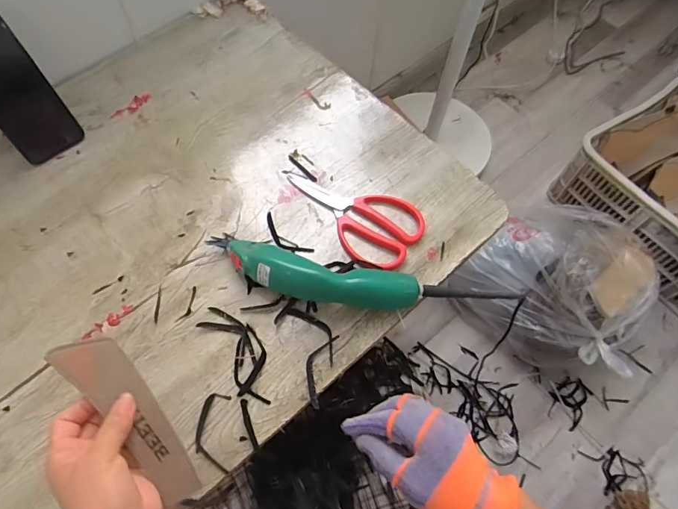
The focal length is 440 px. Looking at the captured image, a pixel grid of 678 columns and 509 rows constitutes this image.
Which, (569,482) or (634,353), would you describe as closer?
(569,482)

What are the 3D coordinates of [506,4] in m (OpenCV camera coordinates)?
(0.559, -0.841, 1.554)

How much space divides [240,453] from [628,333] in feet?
2.64

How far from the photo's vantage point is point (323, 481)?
0.49 meters

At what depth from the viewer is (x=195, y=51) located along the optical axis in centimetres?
70.3

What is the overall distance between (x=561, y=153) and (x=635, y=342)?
56.1cm

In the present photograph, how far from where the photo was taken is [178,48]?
2.312 ft

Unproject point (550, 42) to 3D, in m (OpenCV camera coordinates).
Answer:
(0.693, -0.697, 1.524)

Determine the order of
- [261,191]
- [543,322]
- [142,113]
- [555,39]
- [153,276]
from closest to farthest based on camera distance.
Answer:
[153,276]
[261,191]
[142,113]
[543,322]
[555,39]

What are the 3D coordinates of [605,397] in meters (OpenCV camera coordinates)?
(0.593, 0.321, 1.001)

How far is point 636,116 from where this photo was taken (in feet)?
3.78

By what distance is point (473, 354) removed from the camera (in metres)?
1.04

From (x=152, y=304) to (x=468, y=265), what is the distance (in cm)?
68.2

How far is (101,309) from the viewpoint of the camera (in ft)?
1.61

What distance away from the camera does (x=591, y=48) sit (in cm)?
159.8

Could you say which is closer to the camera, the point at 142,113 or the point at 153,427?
the point at 153,427

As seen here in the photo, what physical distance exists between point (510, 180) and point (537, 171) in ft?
0.28

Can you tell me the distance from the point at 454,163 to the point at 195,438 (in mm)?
465

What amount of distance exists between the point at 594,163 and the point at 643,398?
54.9 centimetres

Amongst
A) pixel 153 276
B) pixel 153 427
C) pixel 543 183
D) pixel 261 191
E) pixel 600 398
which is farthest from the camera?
pixel 543 183

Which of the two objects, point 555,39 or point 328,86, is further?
point 555,39

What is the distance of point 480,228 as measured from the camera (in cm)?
56.5

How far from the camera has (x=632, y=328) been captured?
2.879 feet
